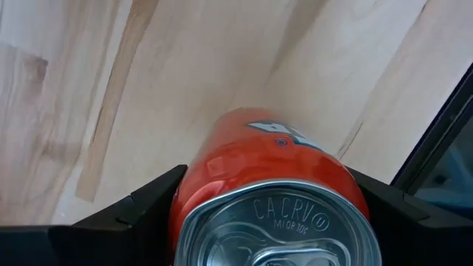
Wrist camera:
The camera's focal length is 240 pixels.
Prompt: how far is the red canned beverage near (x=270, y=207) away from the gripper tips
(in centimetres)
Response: 4.8

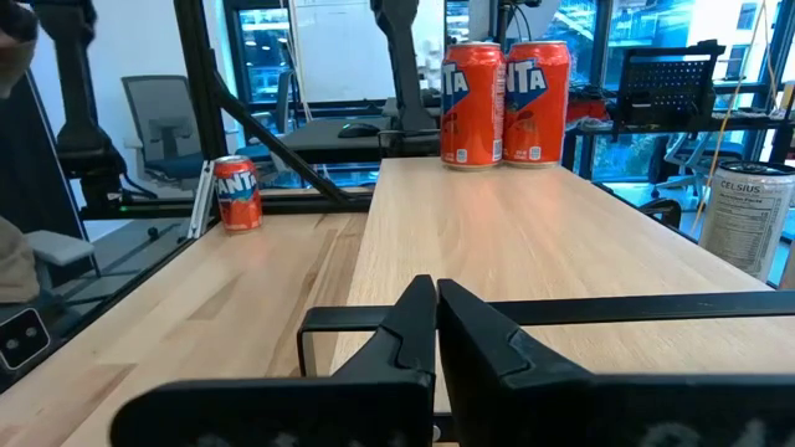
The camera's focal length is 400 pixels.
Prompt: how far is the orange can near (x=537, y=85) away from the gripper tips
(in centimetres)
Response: 34.3

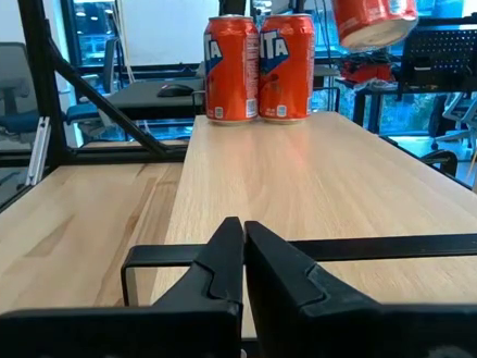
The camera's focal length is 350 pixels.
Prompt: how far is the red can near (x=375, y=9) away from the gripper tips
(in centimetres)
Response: 27.1

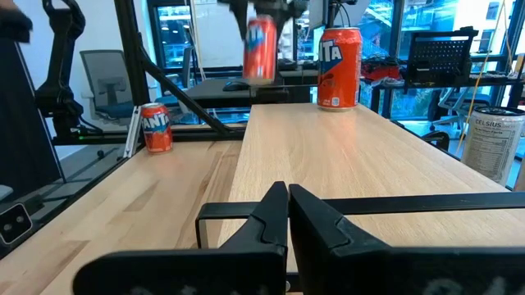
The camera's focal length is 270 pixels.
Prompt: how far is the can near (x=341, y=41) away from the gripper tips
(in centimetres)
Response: 33.8

